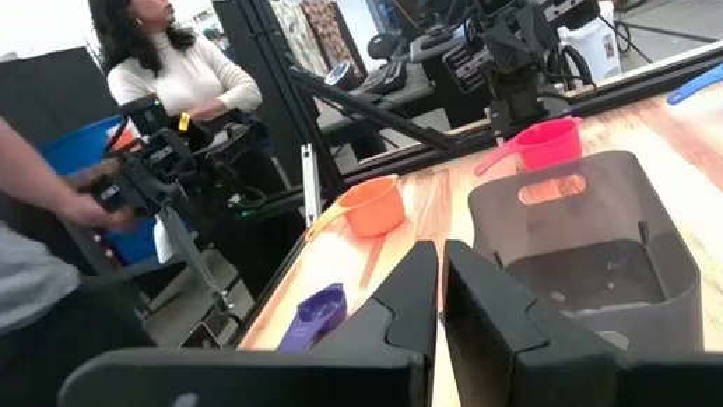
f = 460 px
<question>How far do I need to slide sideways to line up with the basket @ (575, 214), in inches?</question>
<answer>5.4 right</answer>
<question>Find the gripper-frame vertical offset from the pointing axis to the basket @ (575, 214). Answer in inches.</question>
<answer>4.0 down</answer>
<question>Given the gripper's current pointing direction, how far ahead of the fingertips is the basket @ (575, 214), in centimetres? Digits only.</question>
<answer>25.3</answer>
